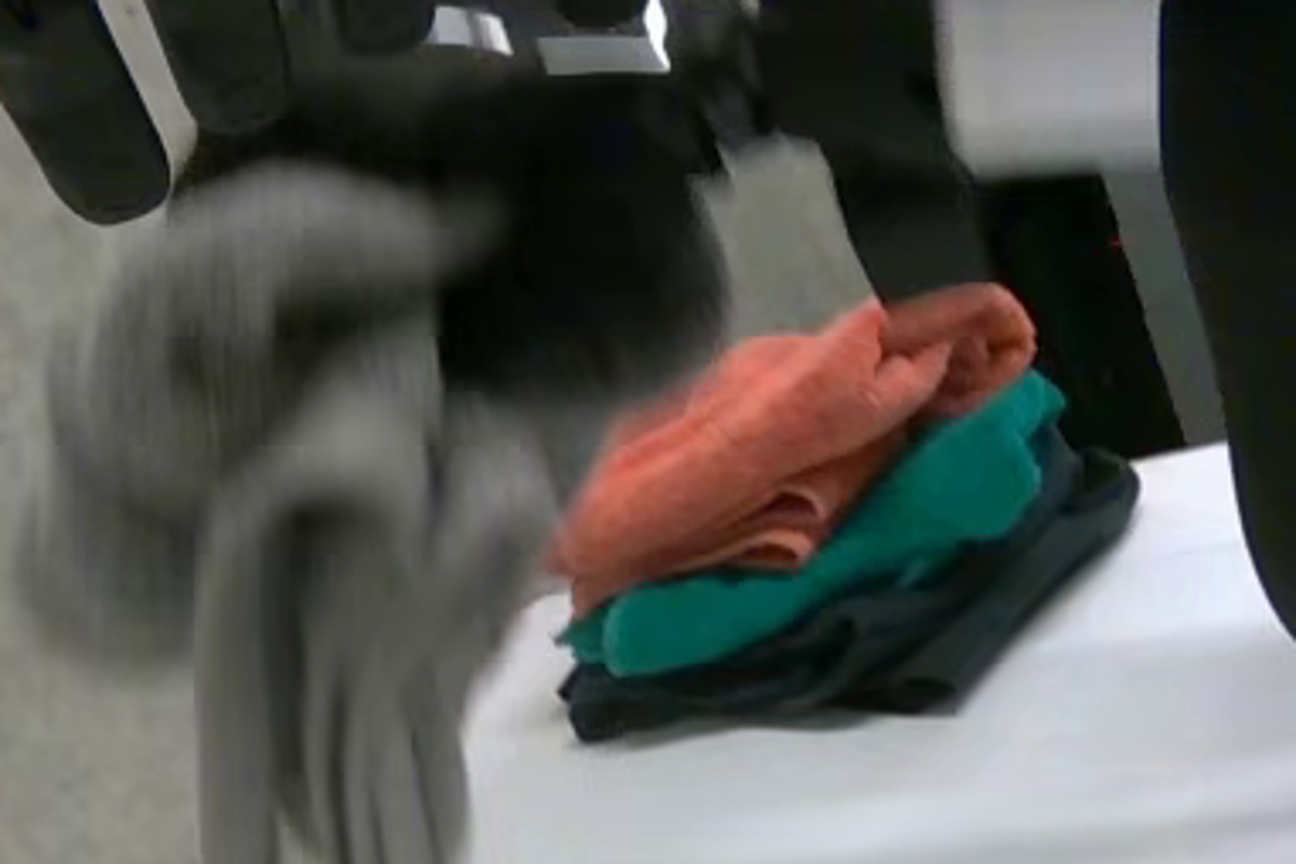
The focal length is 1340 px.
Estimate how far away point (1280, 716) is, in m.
0.446
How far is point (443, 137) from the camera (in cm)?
27.3
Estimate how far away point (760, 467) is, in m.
0.558
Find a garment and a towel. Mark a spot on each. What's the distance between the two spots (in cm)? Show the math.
Garment: at (957, 491), depth: about 54.1 cm
Towel: at (362, 263), depth: about 27.1 cm
Offset in the image plane: about 19.1 cm
Depth offset = 54.1 - 27.1 = 27.0 cm
Straight-line distance = sqrt(offset in the image plane^2 + depth offset^2) = sqrt(19.1^2 + 27.0^2) = 33.1 cm
